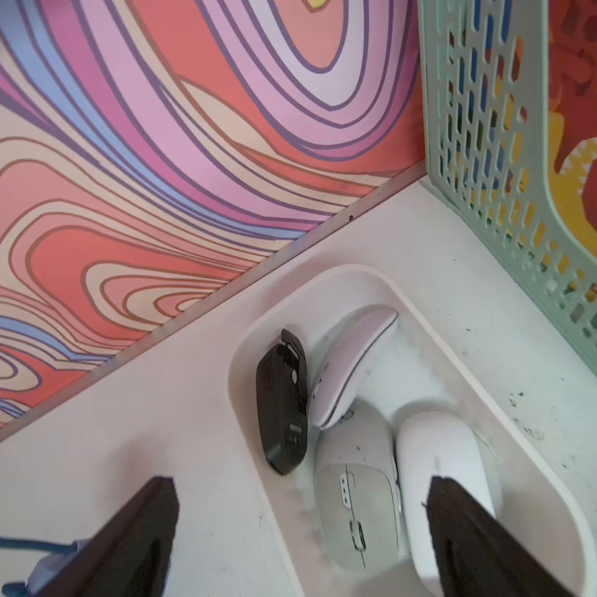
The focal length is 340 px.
Check whether the white mouse at (357, 495) measures more than 4 inches from side to side. no
What's the range from the camera to the white mouse at (357, 495)? Answer in inches. Number only. 9.6
